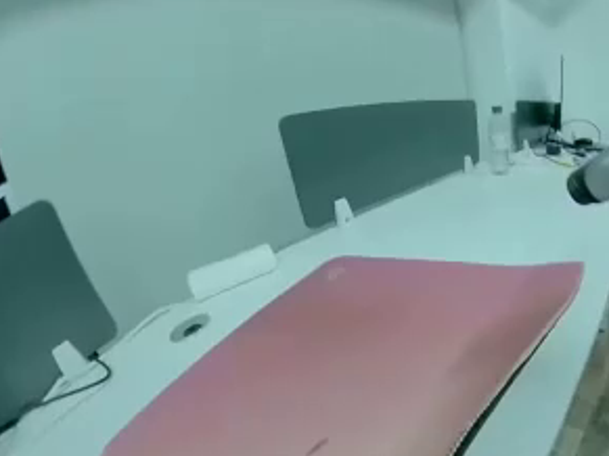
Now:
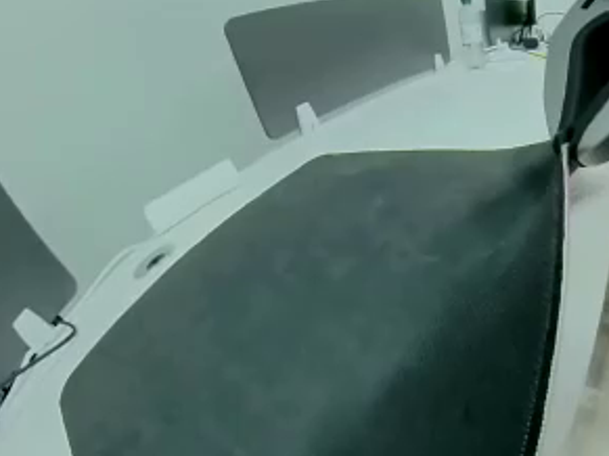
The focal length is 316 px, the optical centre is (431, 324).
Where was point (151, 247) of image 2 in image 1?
[188, 313]
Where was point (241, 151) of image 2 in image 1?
[279, 235]
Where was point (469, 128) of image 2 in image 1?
[479, 250]
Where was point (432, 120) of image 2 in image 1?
[449, 234]
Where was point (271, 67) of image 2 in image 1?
[316, 163]
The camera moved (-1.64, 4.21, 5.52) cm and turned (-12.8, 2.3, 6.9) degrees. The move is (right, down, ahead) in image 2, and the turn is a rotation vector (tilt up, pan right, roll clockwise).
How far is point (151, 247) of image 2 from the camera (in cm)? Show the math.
In image 1: (188, 313)
Lens distortion: too large to triangulate
Depth ~ 36.1 cm
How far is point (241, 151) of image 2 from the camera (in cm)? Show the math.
In image 1: (279, 235)
Lens distortion: too large to triangulate
Depth ~ 49.1 cm
